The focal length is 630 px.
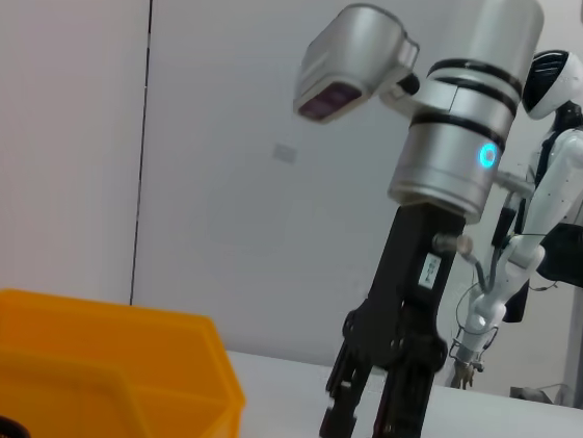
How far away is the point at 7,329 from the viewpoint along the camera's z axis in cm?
50.1

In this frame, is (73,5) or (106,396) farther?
(73,5)

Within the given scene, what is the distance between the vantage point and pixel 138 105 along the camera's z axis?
83.2 centimetres

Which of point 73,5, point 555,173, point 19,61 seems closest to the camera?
point 19,61

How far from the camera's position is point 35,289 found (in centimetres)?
65.8

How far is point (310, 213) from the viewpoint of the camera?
0.796 m

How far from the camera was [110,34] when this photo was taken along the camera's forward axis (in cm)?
75.1

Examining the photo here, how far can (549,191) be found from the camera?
170.2 cm

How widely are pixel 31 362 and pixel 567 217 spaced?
1.768m

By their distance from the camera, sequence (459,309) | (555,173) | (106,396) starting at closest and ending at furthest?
(106,396), (555,173), (459,309)

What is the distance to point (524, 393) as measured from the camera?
2265 mm

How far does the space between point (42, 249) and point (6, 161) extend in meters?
0.107

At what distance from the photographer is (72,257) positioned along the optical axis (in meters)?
0.718

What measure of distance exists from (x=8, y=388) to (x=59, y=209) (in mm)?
344

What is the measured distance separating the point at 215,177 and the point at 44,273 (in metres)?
0.248

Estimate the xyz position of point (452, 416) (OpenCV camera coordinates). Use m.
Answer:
(0.161, 0.198, 0.639)

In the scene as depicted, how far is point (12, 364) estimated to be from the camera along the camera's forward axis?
36.6 cm

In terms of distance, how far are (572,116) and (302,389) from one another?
5.159ft

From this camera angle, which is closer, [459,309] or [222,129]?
[222,129]

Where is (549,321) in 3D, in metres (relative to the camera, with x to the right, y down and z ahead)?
(0.951, 0.381, 2.354)

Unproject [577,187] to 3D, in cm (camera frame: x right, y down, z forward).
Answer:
(74.9, -8.2, 167.1)

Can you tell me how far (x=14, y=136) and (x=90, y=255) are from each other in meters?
0.194

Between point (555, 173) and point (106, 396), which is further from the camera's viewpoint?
point (555, 173)
